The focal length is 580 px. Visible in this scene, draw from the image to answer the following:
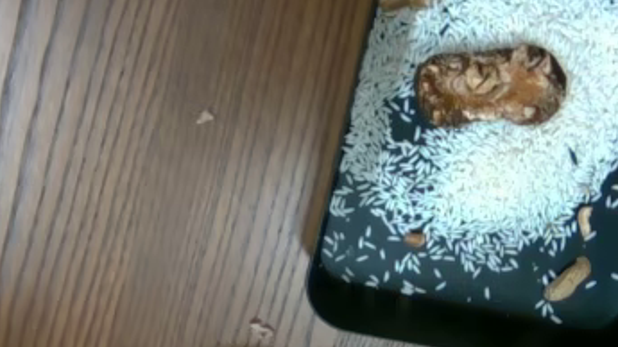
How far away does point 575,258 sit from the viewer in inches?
12.28

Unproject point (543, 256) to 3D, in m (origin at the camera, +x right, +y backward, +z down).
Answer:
(0.123, -0.311, 0.044)

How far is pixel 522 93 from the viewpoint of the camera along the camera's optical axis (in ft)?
0.906

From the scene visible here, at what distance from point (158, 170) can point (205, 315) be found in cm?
8.4

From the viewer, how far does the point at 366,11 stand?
11.33 inches

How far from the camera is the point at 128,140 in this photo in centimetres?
29.4

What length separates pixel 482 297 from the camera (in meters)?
0.314

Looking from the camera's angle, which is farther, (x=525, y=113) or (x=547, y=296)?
(x=547, y=296)

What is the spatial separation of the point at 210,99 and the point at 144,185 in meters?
0.056

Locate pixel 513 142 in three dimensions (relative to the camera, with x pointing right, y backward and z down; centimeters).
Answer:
(10.1, -29.8, -1.5)

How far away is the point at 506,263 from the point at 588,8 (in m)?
0.131

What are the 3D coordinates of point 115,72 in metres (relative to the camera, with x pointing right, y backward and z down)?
(-0.096, -0.288, -0.050)

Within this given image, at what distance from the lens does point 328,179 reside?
30.2cm

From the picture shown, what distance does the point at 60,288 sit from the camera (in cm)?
30.6

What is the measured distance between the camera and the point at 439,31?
0.286 metres

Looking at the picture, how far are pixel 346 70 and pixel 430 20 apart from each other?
4.5 centimetres

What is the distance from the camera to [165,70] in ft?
0.948

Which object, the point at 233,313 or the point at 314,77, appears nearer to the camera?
the point at 314,77

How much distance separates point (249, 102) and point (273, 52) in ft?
0.088

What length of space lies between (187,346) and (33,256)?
3.81 inches
